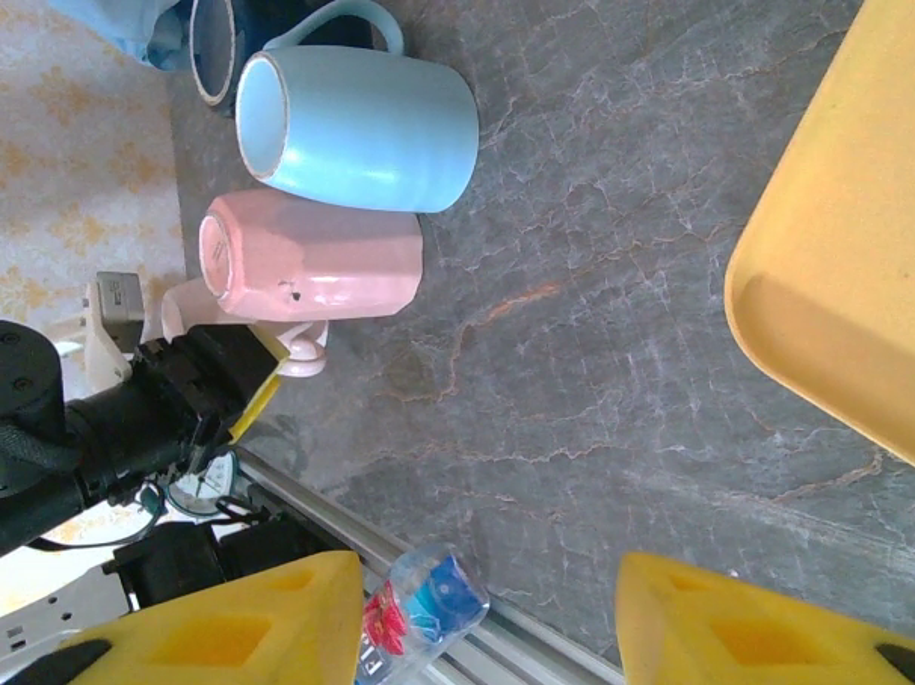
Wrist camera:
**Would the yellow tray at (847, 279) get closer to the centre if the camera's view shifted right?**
Yes

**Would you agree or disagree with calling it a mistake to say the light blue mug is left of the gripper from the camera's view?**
Disagree

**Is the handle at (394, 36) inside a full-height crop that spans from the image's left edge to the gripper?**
Yes

